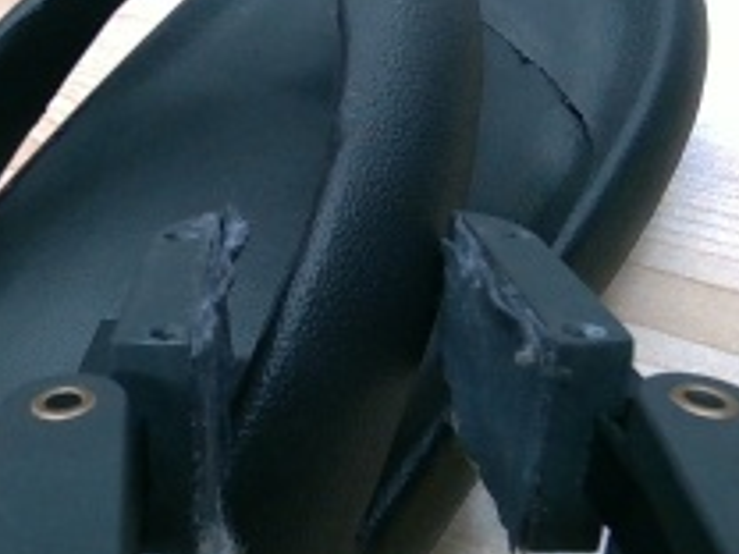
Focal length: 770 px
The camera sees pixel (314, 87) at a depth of 6 in.
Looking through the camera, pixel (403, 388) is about 4 in away.
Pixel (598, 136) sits 5 in from the camera.
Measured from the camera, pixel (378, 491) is 4 in away.
